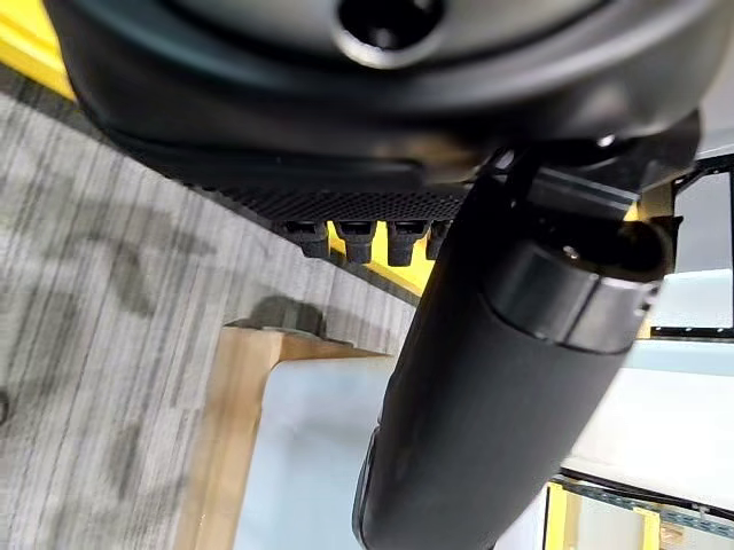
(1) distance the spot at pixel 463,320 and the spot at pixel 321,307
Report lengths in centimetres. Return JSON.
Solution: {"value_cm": 78}
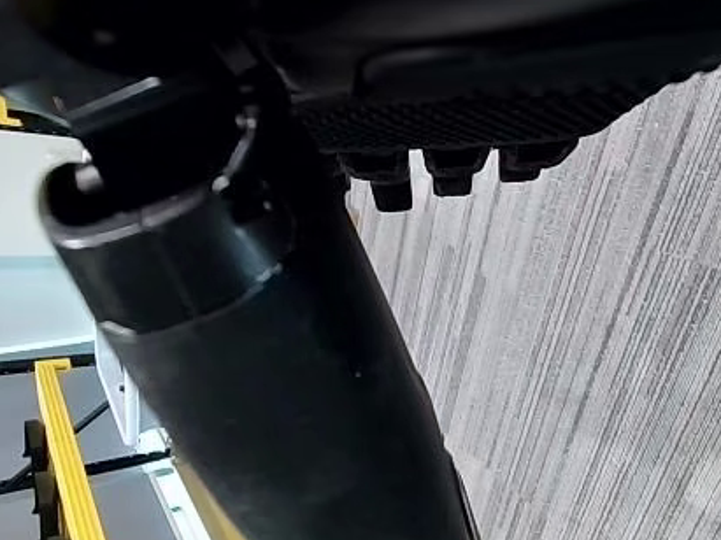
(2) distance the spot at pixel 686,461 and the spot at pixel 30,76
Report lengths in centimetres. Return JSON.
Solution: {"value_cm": 78}
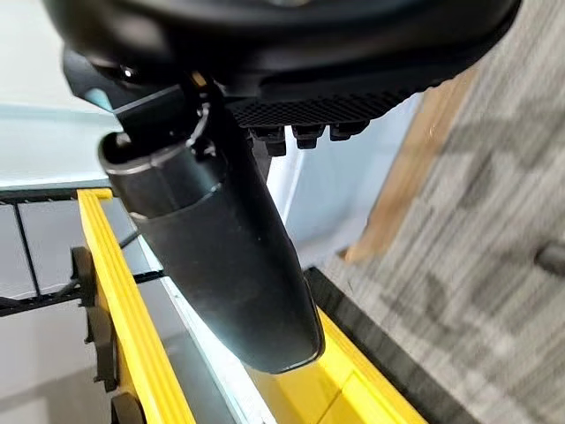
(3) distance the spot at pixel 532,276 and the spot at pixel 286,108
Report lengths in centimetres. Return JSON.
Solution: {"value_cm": 69}
